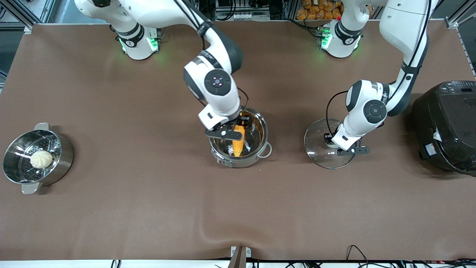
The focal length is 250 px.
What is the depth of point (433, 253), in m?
0.939
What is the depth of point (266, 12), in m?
2.225
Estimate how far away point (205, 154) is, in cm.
109.9
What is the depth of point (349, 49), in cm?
121.5
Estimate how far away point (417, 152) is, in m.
1.080
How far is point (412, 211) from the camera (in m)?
0.994
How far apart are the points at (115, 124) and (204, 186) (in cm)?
52.7
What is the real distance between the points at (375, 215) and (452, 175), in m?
0.390
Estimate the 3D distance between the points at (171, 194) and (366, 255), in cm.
80.9
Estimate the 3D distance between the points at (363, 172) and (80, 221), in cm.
120.3
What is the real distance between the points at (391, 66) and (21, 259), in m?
1.854
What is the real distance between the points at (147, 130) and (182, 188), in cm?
32.4
